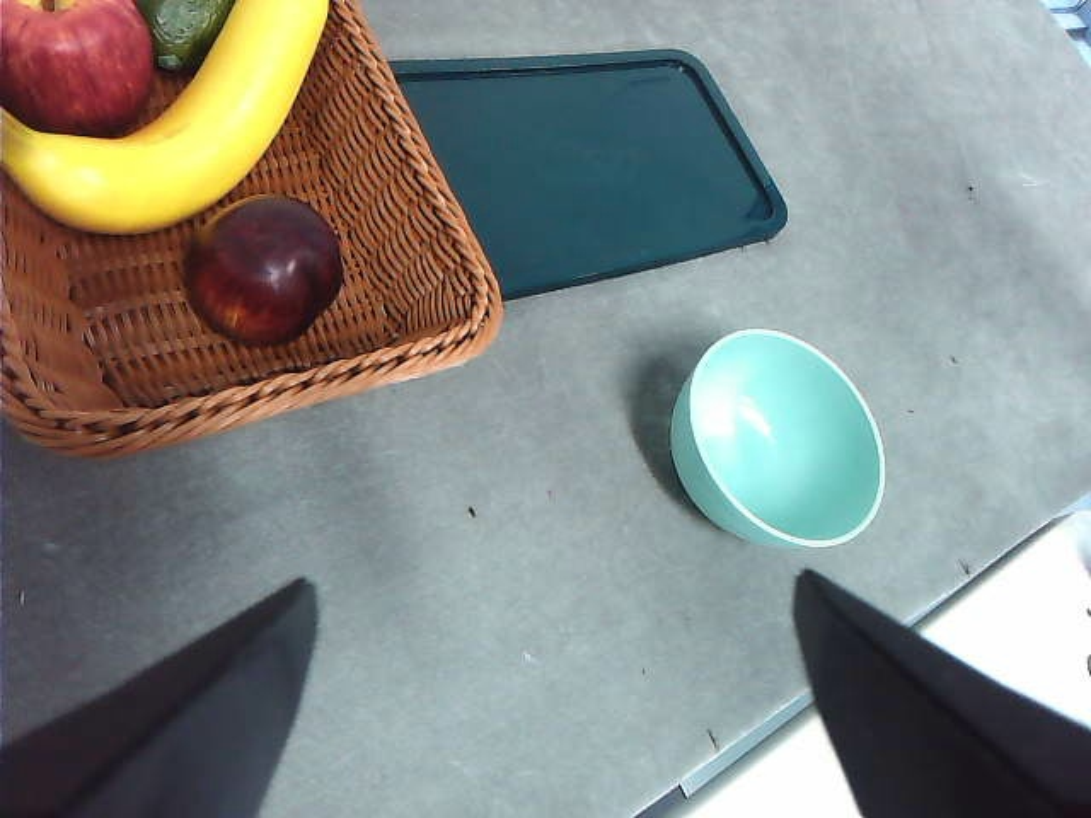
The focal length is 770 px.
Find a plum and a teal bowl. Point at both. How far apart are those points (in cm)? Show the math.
Plum: pixel (265, 268), depth ~ 31.2 cm
Teal bowl: pixel (778, 437), depth ~ 45.7 cm
Difference in the image plane ~ 25.8 cm
Depth difference = 45.7 - 31.2 = 14.5 cm
Straight-line distance = sqrt(difference in the image plane**2 + depth difference**2) = sqrt(25.8**2 + 14.5**2) = 29.6 cm
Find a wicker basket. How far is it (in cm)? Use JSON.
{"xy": [418, 220], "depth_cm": 37.2}
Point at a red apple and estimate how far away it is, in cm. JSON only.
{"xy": [74, 60], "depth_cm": 31.0}
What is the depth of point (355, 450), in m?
0.363
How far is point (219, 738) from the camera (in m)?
0.093
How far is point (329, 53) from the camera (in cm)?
39.5
